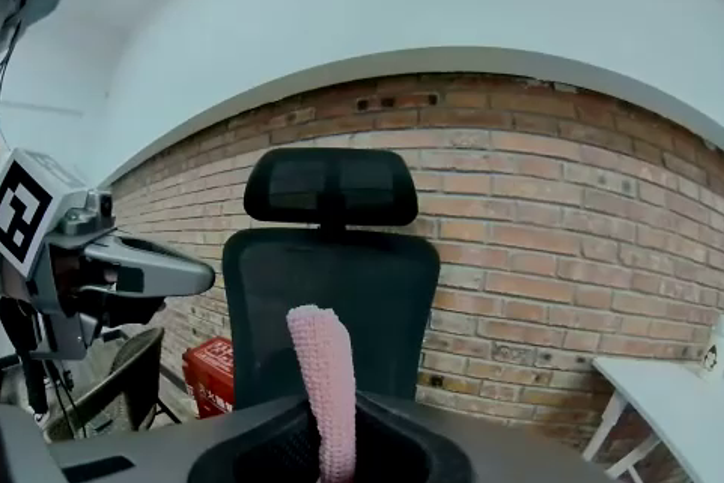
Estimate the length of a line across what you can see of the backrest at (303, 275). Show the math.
Actual size ≈ 52.7 cm
Opposite edges: (225, 280), (438, 267)
Size in pixels = √((438 - 225)² + (280 - 267)²) = 213 px
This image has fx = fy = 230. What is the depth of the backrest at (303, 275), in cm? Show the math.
Distance from the camera = focal length × actual size / size in pixels = 230 × 52.7 / 213 = 56.9 cm
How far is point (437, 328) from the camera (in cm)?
56.9
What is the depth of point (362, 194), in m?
0.460
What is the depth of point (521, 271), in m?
0.462
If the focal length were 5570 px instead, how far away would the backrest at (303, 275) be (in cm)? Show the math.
Distance from the camera = focal length × actual size / size in pixels = 5570 × 52.7 / 213 = 1378.1 cm
